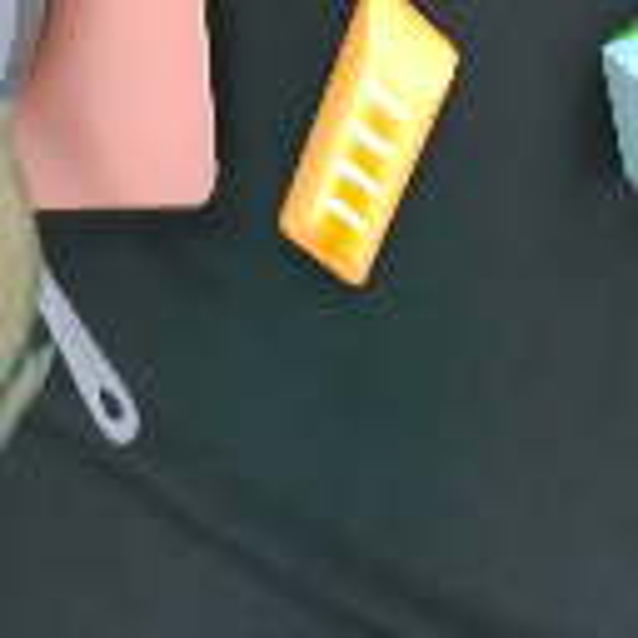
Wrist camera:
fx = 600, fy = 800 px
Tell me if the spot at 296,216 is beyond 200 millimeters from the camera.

Yes

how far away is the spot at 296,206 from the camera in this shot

285 millimeters

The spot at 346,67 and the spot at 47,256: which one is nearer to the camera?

The spot at 346,67

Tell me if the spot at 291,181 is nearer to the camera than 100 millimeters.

No

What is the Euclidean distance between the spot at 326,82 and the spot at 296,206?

47 millimeters

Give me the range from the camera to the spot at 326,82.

289 millimeters

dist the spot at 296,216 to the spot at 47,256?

131 millimeters

